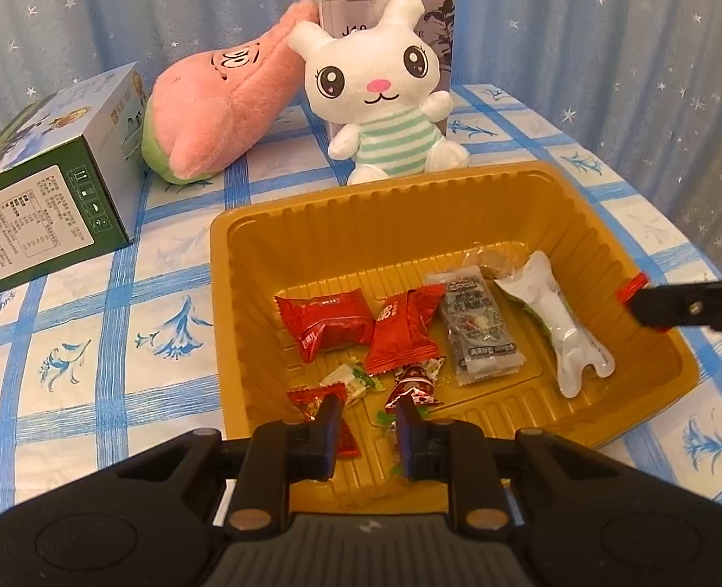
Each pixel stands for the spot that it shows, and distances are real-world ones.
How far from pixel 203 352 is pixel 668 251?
1.468 ft

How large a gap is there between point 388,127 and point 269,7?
0.391 m

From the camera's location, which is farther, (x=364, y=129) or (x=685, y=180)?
(x=685, y=180)

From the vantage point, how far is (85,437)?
0.753ft

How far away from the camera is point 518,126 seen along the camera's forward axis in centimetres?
49.2

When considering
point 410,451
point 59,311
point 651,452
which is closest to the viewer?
point 410,451

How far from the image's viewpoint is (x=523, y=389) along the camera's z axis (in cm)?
25.1

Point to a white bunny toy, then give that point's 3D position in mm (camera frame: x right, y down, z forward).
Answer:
(385, 97), at (20, -166, 316)

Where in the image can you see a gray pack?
(480,328)

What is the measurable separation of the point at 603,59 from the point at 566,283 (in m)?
0.540

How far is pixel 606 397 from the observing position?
0.237 metres

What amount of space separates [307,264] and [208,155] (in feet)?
0.496

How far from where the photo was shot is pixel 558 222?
292 millimetres

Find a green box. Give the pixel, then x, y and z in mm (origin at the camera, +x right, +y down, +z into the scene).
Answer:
(43, 206), at (-295, -83, 284)

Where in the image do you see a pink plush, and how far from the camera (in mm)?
(216, 108), 347 mm

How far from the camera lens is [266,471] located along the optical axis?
7.5cm

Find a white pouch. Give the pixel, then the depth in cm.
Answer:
(558, 322), 25.6 cm

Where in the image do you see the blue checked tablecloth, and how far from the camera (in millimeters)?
(108, 353), 274 millimeters

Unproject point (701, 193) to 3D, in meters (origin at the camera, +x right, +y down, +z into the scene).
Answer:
(0.940, -0.288, 0.801)

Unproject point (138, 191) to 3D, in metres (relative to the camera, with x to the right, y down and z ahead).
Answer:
(-0.249, -0.115, 0.394)

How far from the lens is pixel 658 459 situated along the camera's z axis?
21.0 cm

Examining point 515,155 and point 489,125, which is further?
point 489,125

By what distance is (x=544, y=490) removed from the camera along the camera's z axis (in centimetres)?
6.7
